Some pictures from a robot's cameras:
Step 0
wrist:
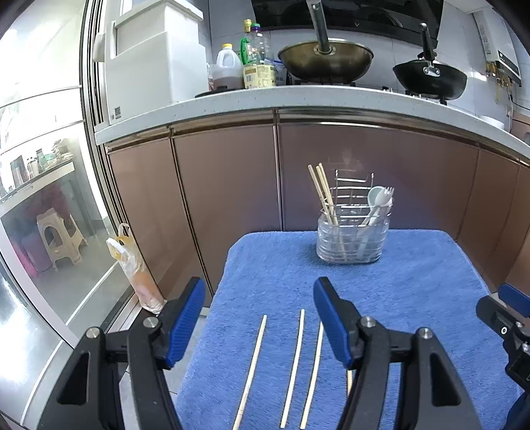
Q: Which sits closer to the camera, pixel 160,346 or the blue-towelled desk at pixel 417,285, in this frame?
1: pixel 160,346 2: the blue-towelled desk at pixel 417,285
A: 1
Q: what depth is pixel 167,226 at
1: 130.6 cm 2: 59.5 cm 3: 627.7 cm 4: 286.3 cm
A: 2
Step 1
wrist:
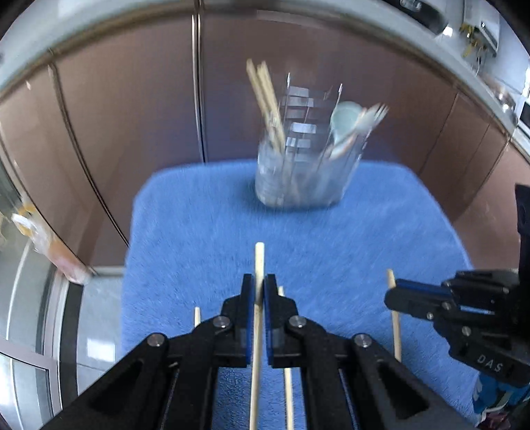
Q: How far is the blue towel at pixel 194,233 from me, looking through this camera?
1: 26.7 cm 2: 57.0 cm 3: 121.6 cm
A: 1
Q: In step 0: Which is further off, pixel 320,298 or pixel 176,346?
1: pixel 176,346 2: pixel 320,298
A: 2
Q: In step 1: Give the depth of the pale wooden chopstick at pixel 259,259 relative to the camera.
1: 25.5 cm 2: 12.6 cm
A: 2
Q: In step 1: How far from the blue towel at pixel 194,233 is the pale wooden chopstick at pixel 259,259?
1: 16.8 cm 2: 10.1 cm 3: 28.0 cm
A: 1
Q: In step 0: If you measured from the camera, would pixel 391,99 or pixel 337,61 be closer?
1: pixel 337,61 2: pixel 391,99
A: 2
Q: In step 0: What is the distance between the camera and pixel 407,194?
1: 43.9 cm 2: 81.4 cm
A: 1
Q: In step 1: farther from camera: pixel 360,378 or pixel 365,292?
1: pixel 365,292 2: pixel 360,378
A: 1
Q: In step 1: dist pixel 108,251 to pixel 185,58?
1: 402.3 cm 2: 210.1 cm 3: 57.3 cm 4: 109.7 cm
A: 3
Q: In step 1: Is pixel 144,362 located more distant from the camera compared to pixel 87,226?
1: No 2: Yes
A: 1
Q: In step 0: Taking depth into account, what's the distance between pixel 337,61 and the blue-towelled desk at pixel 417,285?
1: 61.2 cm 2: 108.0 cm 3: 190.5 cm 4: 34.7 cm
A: 1
